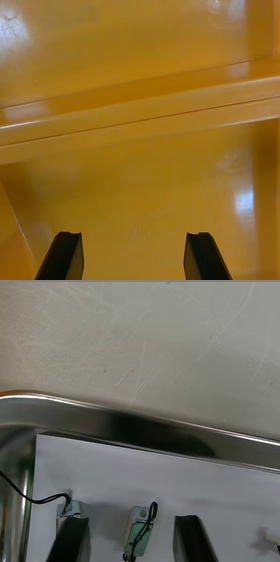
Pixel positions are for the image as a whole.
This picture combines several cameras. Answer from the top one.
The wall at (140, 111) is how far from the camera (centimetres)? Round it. ~16 cm
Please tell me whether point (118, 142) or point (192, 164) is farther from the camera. Point (192, 164)
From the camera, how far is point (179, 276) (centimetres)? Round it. ~31 cm
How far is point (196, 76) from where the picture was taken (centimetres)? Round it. ~19 cm
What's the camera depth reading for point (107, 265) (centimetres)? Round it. ~30 cm
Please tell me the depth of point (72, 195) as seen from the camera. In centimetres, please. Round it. ~26 cm
